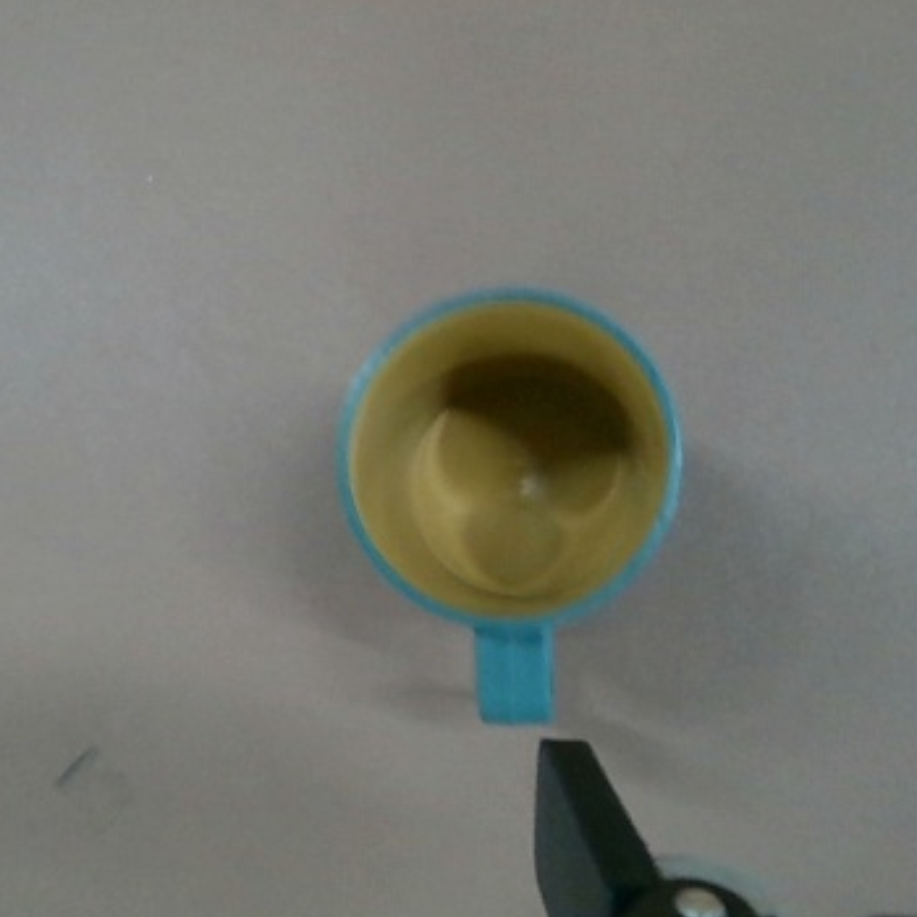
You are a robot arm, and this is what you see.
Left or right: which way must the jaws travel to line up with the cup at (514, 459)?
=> Going by the photo, right.
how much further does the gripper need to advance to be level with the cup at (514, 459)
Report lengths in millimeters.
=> Still 168 mm.
